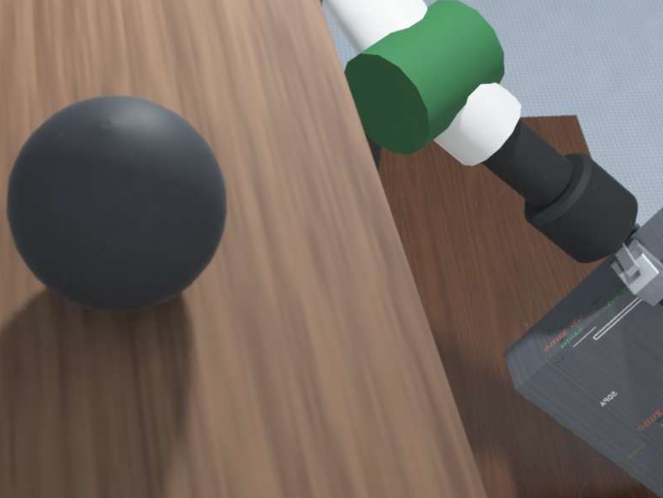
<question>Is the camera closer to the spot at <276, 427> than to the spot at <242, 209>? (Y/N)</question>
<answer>Y</answer>
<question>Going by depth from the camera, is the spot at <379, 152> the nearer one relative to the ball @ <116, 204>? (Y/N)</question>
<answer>N</answer>
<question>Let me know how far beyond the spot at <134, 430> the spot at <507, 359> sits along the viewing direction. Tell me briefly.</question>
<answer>by 68.0 cm</answer>
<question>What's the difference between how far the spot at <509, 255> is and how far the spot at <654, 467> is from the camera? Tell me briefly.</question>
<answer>Around 25.8 cm deeper.</answer>
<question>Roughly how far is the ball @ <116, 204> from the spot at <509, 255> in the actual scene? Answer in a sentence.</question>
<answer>My estimate is 99.8 cm.</answer>
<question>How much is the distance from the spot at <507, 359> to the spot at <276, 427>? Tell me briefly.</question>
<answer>About 70.0 cm, straight-line.</answer>
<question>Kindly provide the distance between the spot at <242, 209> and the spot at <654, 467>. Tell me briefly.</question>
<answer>Roughly 74.3 cm in a straight line.</answer>
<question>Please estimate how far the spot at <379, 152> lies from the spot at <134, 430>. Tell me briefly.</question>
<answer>Estimated: 102.2 cm.</answer>
